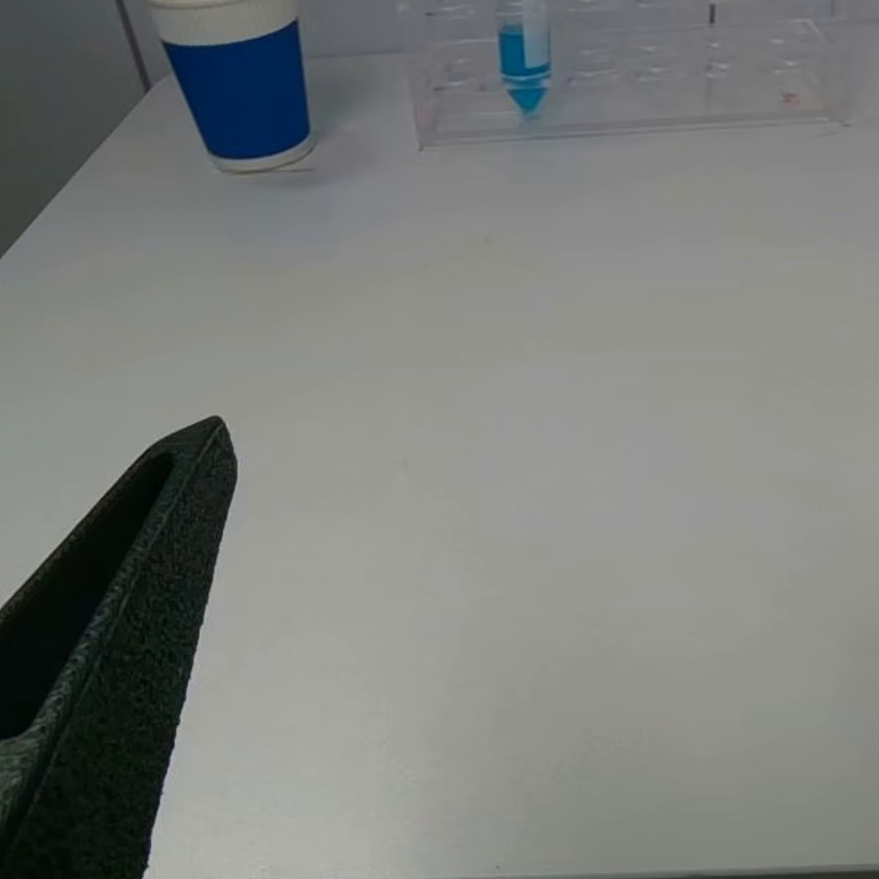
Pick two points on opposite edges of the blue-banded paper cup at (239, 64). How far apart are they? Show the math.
Real size ≈ 6.8 cm
Edge pixels: (172, 72), (303, 58)
Size in pixels = √((303 − 172)² + (72 − 58)²) = 132 px
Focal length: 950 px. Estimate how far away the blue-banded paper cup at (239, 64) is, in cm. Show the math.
Depth = focal length × real size ÷ size in pixels = 950 × 6.8 ÷ 132 = 48.9 cm
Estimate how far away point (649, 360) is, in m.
0.357
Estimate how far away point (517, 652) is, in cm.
26.0
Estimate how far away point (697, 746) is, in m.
0.234
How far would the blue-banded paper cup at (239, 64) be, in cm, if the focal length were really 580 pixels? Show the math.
Depth = focal length × real size ÷ size in pixels = 580 × 6.8 ÷ 132 = 29.9 cm
